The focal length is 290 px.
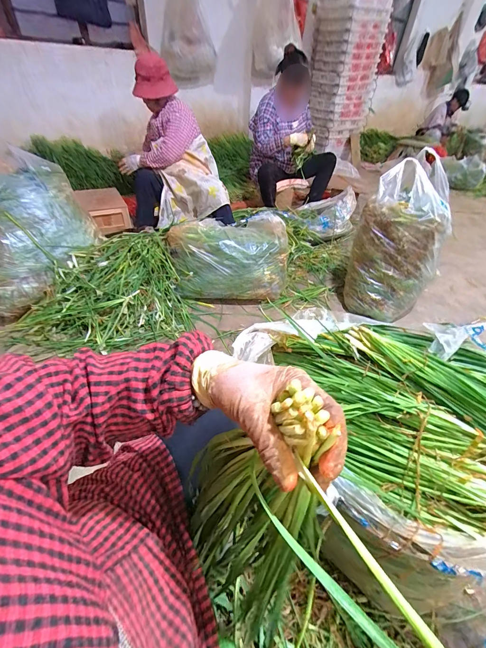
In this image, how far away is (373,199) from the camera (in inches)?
49.03

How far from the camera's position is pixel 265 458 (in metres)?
0.224

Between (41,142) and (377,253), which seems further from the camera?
(41,142)

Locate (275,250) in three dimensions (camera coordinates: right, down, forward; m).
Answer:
(0.152, -0.349, 1.368)

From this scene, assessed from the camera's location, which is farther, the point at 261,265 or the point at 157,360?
the point at 261,265

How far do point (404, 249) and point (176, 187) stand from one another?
4.221 feet

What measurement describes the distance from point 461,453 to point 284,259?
1.095 meters

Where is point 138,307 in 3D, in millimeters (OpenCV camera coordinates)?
(-446, -70, 1231)

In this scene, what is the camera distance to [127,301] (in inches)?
47.90

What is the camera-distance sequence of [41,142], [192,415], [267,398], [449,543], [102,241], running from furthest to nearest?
[41,142] > [102,241] > [449,543] > [192,415] > [267,398]

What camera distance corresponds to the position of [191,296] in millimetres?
1394

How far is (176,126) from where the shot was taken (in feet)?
5.610

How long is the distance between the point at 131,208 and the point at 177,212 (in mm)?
619

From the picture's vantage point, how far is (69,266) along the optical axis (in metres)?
1.250

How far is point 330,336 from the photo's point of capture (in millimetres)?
679

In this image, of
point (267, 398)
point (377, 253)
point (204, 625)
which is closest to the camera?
point (267, 398)

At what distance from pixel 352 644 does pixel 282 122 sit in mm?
2701

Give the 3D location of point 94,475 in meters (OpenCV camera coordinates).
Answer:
(-0.241, 0.245, 0.465)

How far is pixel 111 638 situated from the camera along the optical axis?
0.207 metres

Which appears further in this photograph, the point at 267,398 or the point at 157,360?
the point at 157,360

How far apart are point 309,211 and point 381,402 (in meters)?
1.901

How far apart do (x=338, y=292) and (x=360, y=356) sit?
3.276ft

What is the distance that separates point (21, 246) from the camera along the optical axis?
115.7cm
